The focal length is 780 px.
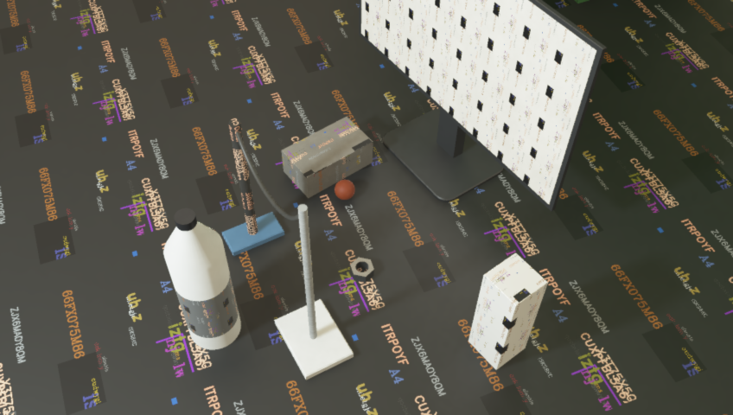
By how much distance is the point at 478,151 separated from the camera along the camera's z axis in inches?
62.91

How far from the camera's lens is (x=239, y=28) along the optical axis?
1856 millimetres

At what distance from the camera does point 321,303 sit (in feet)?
4.462

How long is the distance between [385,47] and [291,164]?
0.316m

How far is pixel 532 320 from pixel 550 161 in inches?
10.52

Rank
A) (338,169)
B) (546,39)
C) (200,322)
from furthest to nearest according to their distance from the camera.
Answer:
(338,169), (200,322), (546,39)

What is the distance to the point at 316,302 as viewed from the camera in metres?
1.361

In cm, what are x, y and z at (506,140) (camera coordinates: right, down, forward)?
(25.0, -11.9, 137.7)

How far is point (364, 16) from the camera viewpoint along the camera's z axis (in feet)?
5.263

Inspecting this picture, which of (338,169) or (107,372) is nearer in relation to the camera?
(107,372)

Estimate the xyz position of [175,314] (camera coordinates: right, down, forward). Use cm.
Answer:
(-33.6, 18.7, 136.0)

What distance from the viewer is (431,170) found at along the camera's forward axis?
1.564m

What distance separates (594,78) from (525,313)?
367 mm

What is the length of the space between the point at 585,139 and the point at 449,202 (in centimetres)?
34.7

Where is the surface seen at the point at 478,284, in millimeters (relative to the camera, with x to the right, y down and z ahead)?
(203, 140, 1405)

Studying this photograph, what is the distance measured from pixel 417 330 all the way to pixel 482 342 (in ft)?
0.388

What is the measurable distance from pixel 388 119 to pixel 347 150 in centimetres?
18.5

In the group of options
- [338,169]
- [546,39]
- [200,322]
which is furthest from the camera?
[338,169]

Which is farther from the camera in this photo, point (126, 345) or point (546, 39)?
point (126, 345)

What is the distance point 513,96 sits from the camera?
1.301m

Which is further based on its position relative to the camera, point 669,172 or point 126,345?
point 669,172

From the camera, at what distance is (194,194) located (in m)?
1.531

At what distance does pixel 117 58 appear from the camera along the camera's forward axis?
5.847ft
